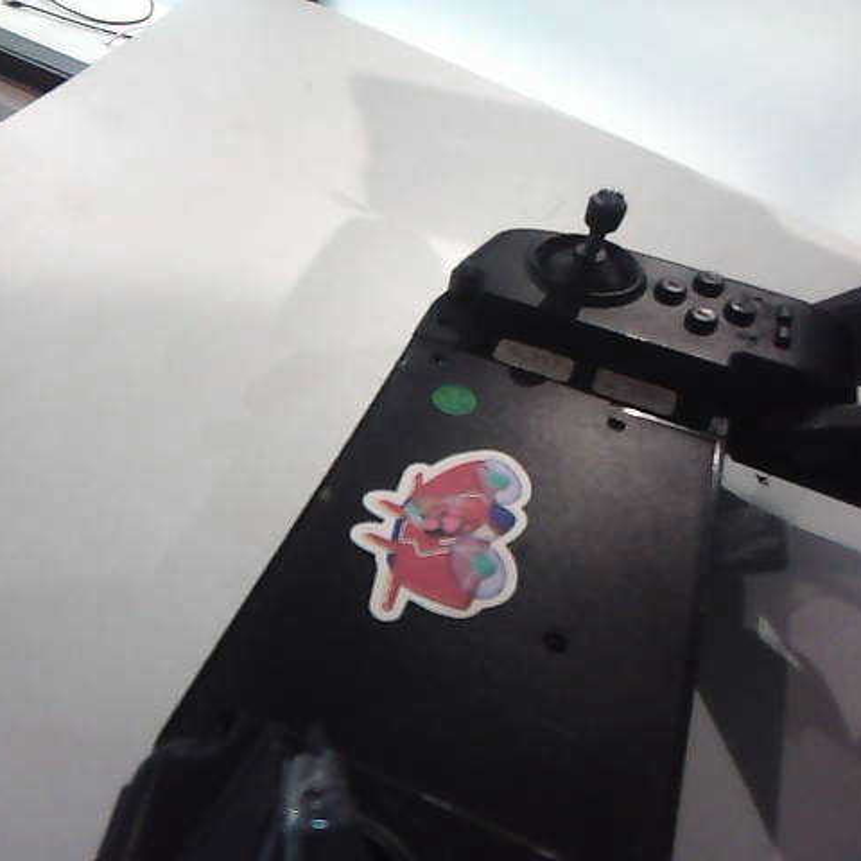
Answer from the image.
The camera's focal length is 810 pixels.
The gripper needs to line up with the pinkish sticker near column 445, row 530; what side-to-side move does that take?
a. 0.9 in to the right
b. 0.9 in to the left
a
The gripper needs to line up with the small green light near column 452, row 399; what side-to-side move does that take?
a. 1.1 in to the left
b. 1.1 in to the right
b
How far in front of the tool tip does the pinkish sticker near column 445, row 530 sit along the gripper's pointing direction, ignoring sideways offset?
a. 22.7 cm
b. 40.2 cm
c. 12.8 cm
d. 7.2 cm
d
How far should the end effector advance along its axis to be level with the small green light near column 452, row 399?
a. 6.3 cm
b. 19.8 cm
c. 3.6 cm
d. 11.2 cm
d
